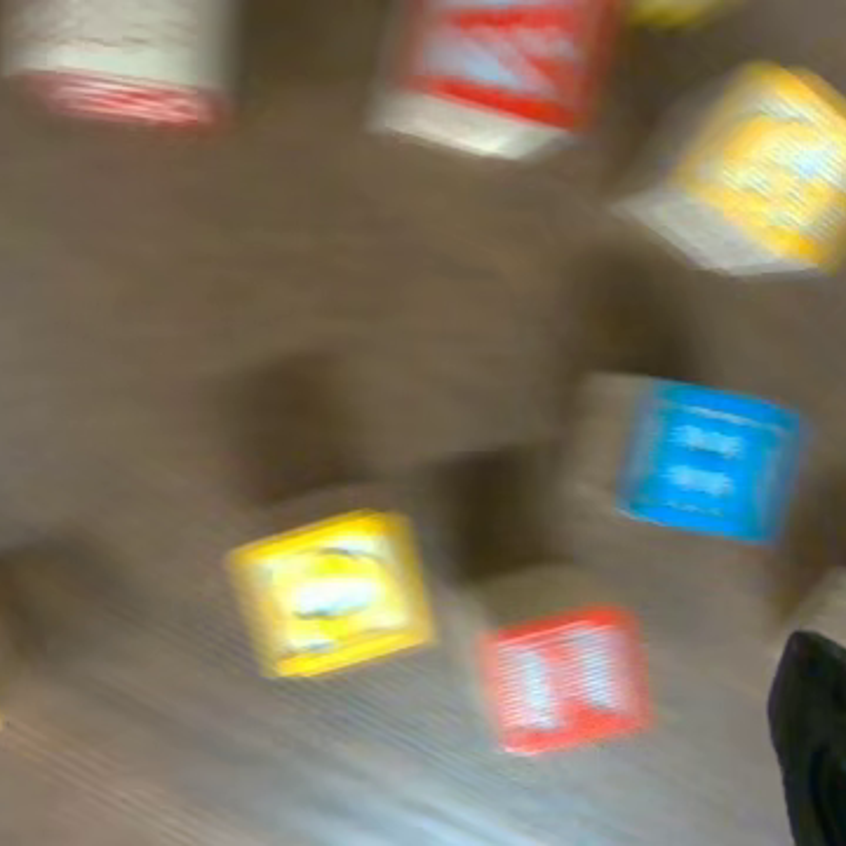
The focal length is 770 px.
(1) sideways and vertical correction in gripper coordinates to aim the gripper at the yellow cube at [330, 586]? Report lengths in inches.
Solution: left: 0.1 inches, down: 1.3 inches
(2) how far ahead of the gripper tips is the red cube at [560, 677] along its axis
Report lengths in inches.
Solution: 2.3 inches
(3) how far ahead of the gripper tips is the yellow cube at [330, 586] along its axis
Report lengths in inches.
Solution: 2.6 inches
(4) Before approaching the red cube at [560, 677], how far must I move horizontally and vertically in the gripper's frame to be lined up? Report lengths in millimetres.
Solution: right: 49 millimetres, down: 54 millimetres
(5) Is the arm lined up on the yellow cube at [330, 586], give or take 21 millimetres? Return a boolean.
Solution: false
